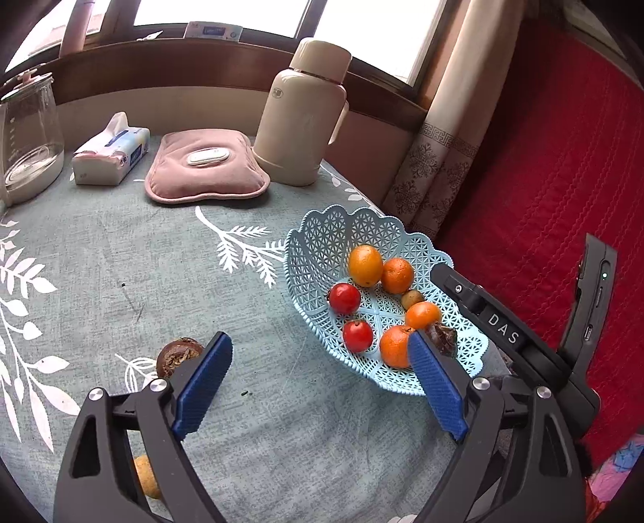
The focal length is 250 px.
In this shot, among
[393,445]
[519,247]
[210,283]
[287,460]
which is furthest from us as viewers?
[519,247]

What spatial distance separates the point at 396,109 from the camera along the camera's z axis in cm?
69.8

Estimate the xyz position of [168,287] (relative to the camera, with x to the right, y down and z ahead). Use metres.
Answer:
(-0.132, 0.019, 0.188)

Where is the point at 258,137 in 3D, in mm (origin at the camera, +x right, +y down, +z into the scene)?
(-101, -213, 365)

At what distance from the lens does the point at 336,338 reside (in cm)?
20.7

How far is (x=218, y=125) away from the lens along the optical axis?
0.480 meters

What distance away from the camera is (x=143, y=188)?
261mm

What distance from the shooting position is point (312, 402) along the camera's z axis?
164mm

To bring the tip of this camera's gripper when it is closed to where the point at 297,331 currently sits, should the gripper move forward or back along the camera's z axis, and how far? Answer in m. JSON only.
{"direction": "forward", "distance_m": 0.075}

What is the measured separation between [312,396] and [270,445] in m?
0.050

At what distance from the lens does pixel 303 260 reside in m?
0.227

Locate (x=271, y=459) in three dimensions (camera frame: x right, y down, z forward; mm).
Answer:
(-31, 127, 123)

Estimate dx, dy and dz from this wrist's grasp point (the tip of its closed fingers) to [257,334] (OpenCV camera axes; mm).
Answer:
(-49, 20, 59)

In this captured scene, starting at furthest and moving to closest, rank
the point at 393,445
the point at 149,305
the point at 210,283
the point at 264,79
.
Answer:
1. the point at 264,79
2. the point at 210,283
3. the point at 149,305
4. the point at 393,445

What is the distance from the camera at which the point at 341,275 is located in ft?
0.883

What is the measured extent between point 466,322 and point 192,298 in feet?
0.898

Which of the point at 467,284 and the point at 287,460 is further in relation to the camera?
the point at 467,284

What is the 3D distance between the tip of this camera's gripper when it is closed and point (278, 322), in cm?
8.3

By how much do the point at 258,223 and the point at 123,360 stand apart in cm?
21.1

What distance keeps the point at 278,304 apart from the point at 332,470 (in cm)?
14.6

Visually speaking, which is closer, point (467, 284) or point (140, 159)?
point (467, 284)

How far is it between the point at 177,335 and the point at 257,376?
70mm

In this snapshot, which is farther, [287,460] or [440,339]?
[440,339]

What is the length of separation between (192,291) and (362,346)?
15.2cm

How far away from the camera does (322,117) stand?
330 mm

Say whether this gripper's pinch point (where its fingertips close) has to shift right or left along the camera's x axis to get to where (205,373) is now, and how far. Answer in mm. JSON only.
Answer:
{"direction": "left", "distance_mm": 44}

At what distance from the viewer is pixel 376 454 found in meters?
0.141
